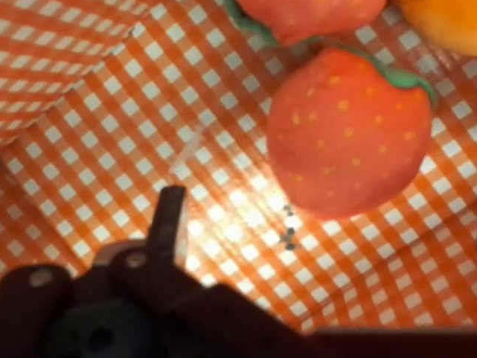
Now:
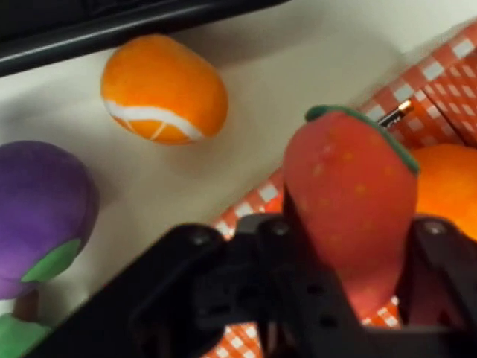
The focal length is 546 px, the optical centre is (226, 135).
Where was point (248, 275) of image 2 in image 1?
on the gripper
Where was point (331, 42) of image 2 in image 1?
out of view
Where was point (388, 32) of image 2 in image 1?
out of view
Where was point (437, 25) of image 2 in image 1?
out of view
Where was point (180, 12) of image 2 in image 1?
out of view
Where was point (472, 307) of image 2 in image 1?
on the gripper
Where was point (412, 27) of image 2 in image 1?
out of view
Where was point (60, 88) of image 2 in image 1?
out of view
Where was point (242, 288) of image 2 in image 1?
on the gripper
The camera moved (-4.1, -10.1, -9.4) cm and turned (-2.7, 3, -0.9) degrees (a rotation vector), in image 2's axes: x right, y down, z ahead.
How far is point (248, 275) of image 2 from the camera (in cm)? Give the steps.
In image 1: it moves with the camera, so can't triangulate
Estimated depth ≈ 11.9 cm
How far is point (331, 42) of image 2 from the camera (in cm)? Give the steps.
In image 1: out of view, so can't triangulate
Estimated depth ≈ 26.3 cm
